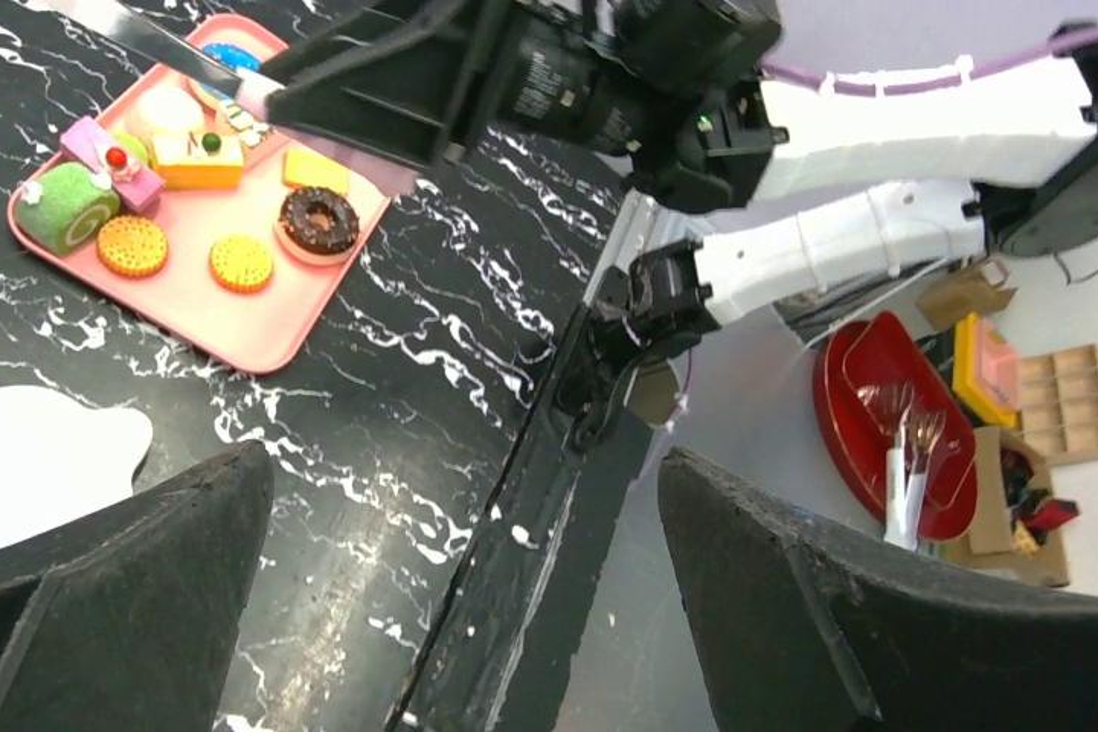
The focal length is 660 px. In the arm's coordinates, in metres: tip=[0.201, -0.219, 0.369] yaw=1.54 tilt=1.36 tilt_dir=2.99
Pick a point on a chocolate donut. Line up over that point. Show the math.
Chocolate donut: at (316, 227)
Where the gripper would land: (206, 605)
Gap right in the image: about 0.031 m
Gap up in the image: about 0.293 m
Image right, in the arm's axes = (cos(yaw), sin(yaw)) = (cos(1.54), sin(1.54)) = (0.031, 1.000)
Image up, in the arm's axes = (-sin(yaw), cos(yaw)) = (-1.000, 0.031)
Move = gap right * image right + gap up * image up = 0.031 * (0.031, 1.000) + 0.293 * (-1.000, 0.031) = (-0.292, 0.040) m
New position = tip + move = (0.201, -0.219) + (-0.292, 0.040) = (-0.091, -0.179) m
Length of the move = sqrt((-0.292)^2 + 0.040^2) = 0.295 m
Lined up before the move (within 0.02 m)? 0.295 >= 0.02, so no
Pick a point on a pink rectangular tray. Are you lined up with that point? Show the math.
Pink rectangular tray: at (249, 328)
Where the gripper would land: (206, 605)
Gap right in the image: about -0.003 m
Gap up in the image: about 0.202 m
Image right, in the arm's axes = (cos(yaw), sin(yaw)) = (cos(1.54), sin(1.54)) = (0.031, 1.000)
Image up, in the arm's axes = (-sin(yaw), cos(yaw)) = (-1.000, 0.031)
Move = gap right * image right + gap up * image up = -0.003 * (0.031, 1.000) + 0.202 * (-1.000, 0.031) = (-0.202, 0.003) m
New position = tip + move = (0.201, -0.219) + (-0.202, 0.003) = (-0.001, -0.216) m
Length of the move = sqrt((-0.202)^2 + 0.003^2) = 0.202 m
Lined up (within 0.02 m)? 0.202 >= 0.02, so no
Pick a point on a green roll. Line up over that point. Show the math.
Green roll: at (64, 206)
Where the gripper would land: (206, 605)
Gap right in the image: about -0.138 m
Gap up in the image: about 0.238 m
Image right, in the arm's axes = (cos(yaw), sin(yaw)) = (cos(1.54), sin(1.54)) = (0.031, 1.000)
Image up, in the arm's axes = (-sin(yaw), cos(yaw)) = (-1.000, 0.031)
Move = gap right * image right + gap up * image up = -0.138 * (0.031, 1.000) + 0.238 * (-1.000, 0.031) = (-0.242, -0.131) m
New position = tip + move = (0.201, -0.219) + (-0.242, -0.131) = (-0.041, -0.350) m
Length of the move = sqrt((-0.242)^2 + (-0.131)^2) = 0.275 m
Lined up before the move (within 0.02 m)? 0.275 >= 0.02, so no
